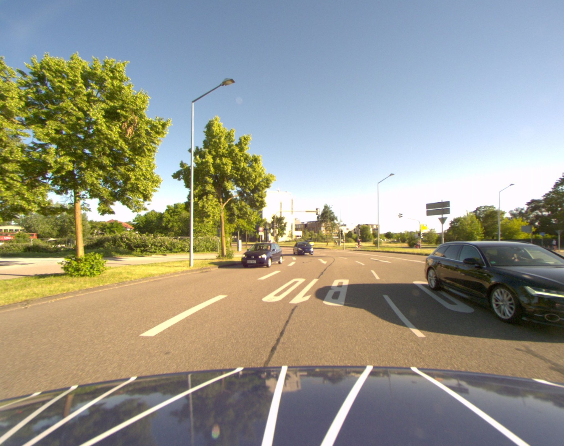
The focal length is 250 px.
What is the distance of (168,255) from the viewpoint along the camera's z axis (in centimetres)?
2237

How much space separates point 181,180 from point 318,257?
1466 centimetres

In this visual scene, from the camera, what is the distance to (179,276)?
460 inches

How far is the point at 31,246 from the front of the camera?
25.1 m

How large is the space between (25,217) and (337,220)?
63.4 m

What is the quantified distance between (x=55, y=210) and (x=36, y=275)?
327 centimetres

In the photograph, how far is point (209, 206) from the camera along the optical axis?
52.7 ft

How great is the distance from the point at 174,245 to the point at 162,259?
350 inches

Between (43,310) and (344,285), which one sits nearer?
(43,310)

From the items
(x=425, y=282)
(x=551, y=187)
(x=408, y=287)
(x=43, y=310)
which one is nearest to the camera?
(x=43, y=310)

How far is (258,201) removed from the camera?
69.0 ft

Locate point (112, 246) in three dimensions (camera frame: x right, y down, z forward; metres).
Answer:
(-17.25, 2.49, 25.84)

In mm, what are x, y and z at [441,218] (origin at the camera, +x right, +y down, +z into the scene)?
(14612, -381, 22896)

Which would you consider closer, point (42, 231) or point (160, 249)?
point (160, 249)

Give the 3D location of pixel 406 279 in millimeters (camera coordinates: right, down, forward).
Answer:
(5083, 2311, 10050)

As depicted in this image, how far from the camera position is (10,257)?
20301mm

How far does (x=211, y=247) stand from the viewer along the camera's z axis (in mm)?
31661

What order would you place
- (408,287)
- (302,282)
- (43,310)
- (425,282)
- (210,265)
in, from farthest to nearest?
1. (210,265)
2. (302,282)
3. (408,287)
4. (425,282)
5. (43,310)

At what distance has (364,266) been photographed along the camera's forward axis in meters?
15.5

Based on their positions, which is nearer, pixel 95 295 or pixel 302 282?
pixel 95 295

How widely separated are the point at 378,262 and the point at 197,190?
1401 centimetres

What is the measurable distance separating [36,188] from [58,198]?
2.84m

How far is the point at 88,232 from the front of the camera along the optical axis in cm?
7679
